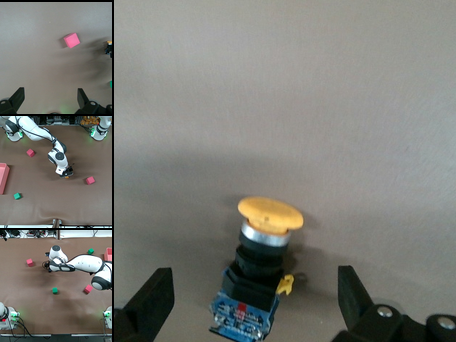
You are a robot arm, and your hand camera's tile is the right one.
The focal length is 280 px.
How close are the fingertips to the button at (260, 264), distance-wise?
Roughly 0.8 centimetres.

